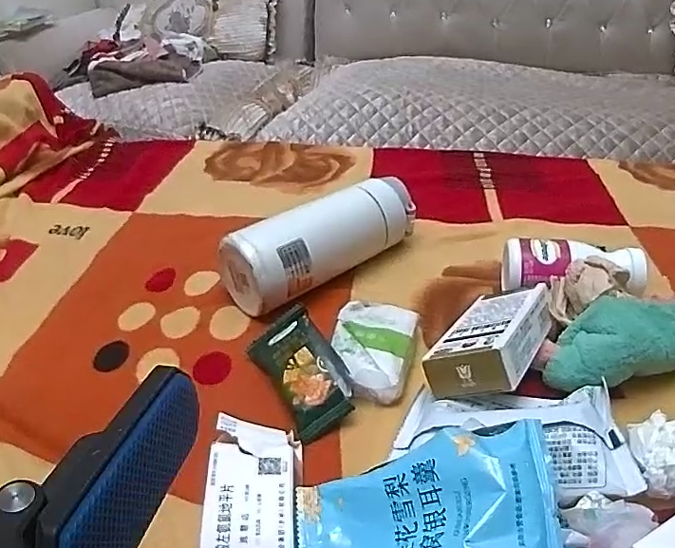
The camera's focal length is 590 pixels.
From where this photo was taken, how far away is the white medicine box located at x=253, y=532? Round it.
It's 26 centimeters away.

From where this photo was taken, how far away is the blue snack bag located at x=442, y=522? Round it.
It's 23 centimeters away.

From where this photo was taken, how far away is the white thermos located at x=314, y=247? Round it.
It's 43 centimeters away.

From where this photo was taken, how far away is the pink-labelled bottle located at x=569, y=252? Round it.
It's 40 centimeters away.

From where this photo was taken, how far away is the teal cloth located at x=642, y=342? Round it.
It's 31 centimeters away.

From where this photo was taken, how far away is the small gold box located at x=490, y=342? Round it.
It's 31 centimeters away.

